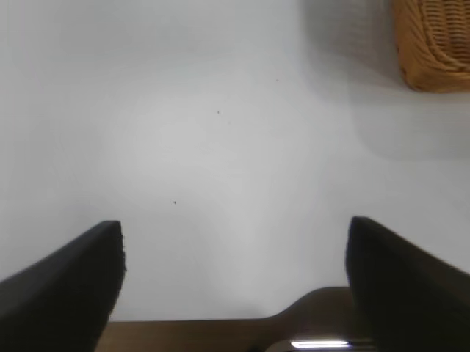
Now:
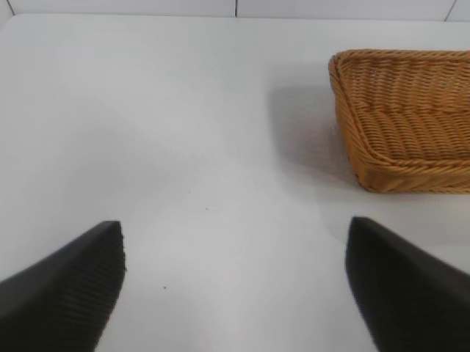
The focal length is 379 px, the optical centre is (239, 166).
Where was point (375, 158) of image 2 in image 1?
[439, 61]
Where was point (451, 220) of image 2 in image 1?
out of view
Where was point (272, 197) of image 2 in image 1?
[297, 97]
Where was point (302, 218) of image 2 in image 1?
[331, 124]
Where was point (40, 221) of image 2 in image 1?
[26, 120]
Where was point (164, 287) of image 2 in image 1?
[173, 202]
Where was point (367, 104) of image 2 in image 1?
out of view
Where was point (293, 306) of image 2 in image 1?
[313, 225]
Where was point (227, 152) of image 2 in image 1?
[244, 34]
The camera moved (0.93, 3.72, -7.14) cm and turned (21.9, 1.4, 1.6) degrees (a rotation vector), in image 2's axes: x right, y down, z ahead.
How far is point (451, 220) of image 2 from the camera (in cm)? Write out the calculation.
In image 1: out of view, so can't triangulate
Depth by eye: about 42.7 cm
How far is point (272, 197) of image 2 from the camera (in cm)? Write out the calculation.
In image 1: (297, 97)
Lens distortion: small
Without the rotation = (297, 97) rotated by (-21.9, -1.4, -1.6) degrees = (288, 242)
Disparity in y = 242 - 197 = 45 px
Pixels from centre = 242 - 166 = 76 px
Depth = (focal length * move down - pixels from centre * move ahead) / disparity = (379 * 3.72 - 76 * (-7.14)) / 45 = (1409.88 - (-542.64)) / 45 = 1952.52 / 45 = 43.4 cm
